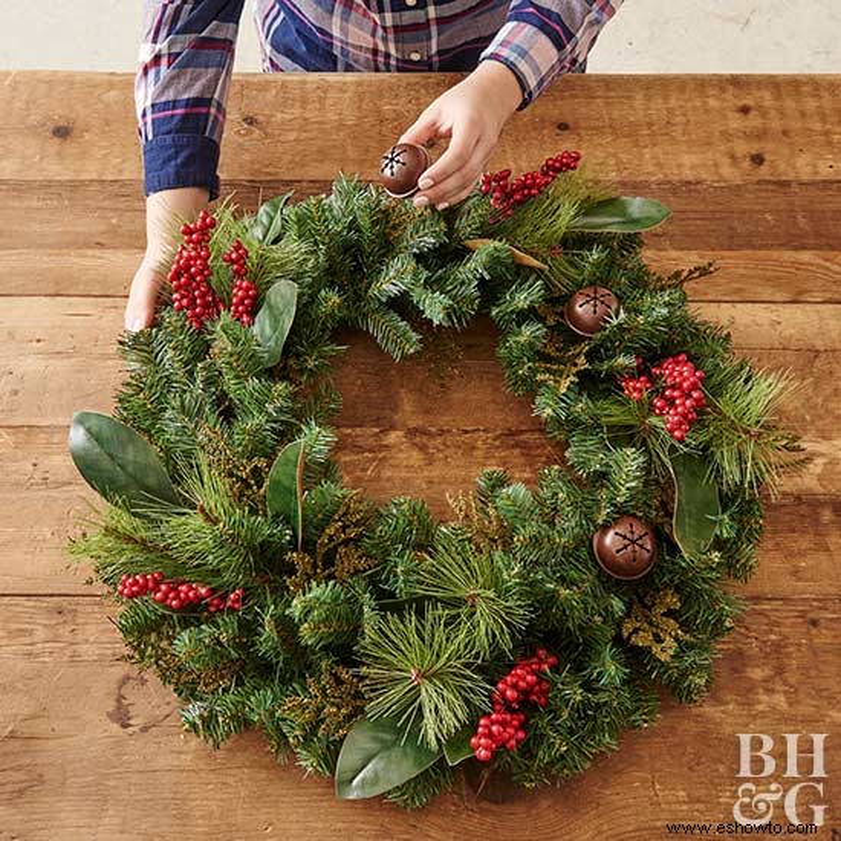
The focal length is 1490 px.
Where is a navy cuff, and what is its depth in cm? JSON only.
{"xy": [181, 162], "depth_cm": 158.1}
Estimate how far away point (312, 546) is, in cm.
139.3
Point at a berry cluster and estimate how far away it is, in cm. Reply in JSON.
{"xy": [178, 592], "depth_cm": 134.4}
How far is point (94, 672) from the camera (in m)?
1.411
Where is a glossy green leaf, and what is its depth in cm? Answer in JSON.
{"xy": [379, 759], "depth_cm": 131.3}
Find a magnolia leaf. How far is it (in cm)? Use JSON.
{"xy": [118, 462], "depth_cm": 137.9}
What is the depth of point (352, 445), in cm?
151.2
